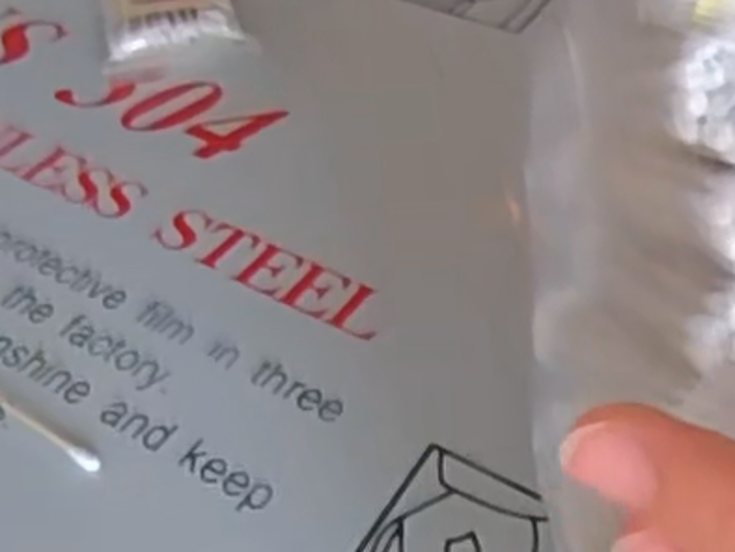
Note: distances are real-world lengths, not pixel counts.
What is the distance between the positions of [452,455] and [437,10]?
10.37 inches

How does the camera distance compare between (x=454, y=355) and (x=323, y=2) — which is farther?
(x=323, y=2)

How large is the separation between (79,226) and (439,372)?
149 mm

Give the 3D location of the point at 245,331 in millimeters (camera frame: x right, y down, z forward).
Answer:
(-40, 18, 381)

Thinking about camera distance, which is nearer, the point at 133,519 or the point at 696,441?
the point at 696,441

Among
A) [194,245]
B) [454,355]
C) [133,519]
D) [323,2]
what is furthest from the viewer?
[323,2]

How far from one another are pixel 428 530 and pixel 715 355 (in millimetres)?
161

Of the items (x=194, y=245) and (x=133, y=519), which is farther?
(x=194, y=245)

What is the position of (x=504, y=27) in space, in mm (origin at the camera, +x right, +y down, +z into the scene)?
(63, -115, 522)

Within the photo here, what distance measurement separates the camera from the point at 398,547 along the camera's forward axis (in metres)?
0.321

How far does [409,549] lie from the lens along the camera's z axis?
0.320 metres

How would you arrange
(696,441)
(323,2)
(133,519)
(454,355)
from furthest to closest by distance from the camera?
(323,2), (454,355), (133,519), (696,441)

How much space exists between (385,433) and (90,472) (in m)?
0.087

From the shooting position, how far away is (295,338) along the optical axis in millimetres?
378

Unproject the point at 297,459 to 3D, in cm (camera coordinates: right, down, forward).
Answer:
(-2.1, 5.3, 34.4)

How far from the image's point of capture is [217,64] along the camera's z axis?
495 millimetres

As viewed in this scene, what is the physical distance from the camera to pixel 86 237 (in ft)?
1.372

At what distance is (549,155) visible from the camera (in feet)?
0.785

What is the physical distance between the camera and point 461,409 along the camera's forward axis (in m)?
0.354

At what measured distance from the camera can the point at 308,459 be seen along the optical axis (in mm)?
343

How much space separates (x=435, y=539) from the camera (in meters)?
0.322

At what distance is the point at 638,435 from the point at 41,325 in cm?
28.1

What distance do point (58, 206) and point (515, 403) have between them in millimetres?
190
